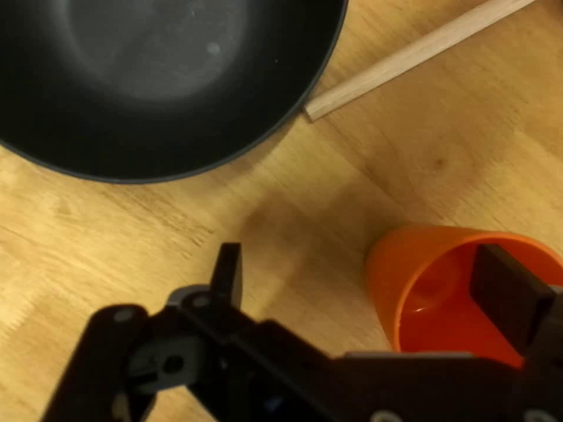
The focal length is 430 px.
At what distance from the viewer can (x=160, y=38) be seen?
227 millimetres

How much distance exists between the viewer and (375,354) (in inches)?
3.89

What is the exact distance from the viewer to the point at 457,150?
0.817 feet

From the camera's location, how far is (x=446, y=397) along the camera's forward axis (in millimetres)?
84

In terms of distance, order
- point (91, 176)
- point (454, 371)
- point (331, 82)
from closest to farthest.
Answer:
point (454, 371)
point (91, 176)
point (331, 82)

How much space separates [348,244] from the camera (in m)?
0.253

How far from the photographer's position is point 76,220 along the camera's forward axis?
0.242 meters

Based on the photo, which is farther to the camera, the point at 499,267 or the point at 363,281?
the point at 363,281

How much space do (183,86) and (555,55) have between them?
0.208 meters

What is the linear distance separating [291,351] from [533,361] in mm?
48

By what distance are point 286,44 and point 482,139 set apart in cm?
12.6

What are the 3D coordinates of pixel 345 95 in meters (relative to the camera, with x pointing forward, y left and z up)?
(0.231, -0.034, 0.062)

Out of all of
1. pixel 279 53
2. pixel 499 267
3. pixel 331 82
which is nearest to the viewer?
pixel 499 267

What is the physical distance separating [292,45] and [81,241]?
15.7cm

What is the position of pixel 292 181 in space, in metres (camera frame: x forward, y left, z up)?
(0.246, -0.006, 0.017)

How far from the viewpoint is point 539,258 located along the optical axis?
17.9 cm

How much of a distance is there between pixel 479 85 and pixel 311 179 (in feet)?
0.355

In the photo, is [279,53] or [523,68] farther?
[523,68]

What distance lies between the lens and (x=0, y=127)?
176 millimetres

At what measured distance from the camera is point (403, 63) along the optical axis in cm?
22.9

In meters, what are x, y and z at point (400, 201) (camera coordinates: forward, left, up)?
(0.251, -0.070, 0.005)

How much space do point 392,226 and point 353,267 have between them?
3.3cm

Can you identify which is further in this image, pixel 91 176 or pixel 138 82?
pixel 138 82
